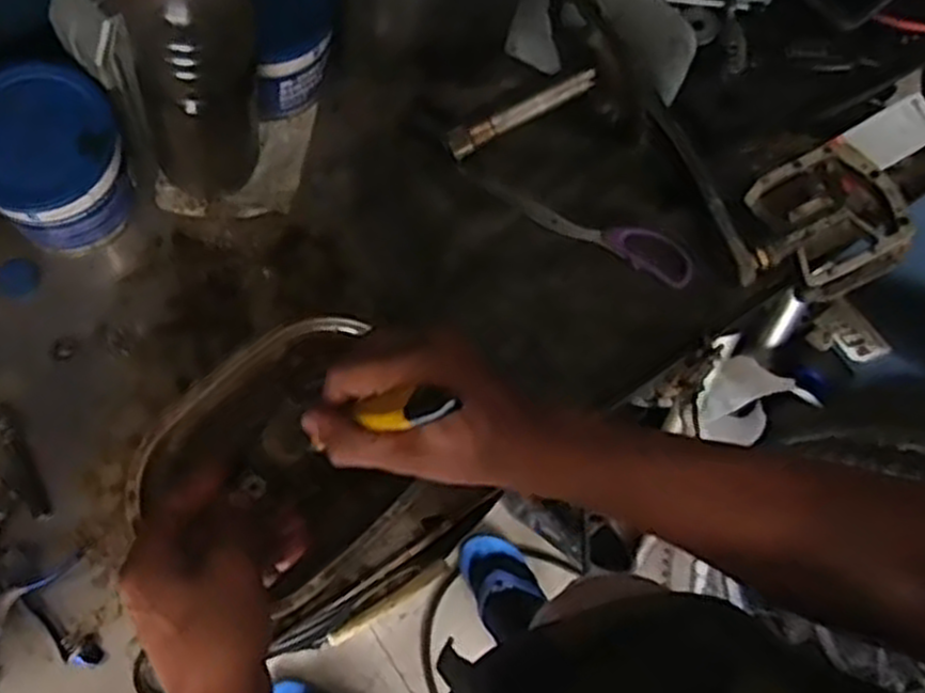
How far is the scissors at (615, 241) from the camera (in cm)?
64.2
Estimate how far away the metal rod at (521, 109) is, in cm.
60.6
